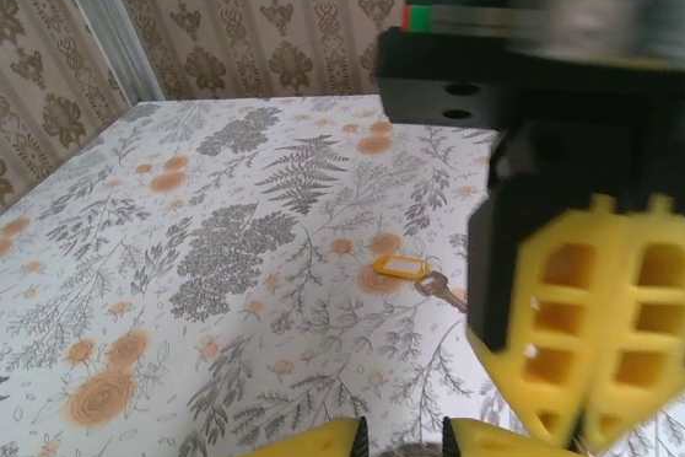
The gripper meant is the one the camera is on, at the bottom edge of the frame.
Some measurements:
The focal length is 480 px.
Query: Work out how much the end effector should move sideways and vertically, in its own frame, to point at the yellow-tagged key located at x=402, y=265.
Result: right: 1 millimetre / down: 102 millimetres
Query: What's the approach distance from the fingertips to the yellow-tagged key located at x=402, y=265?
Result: 287 millimetres
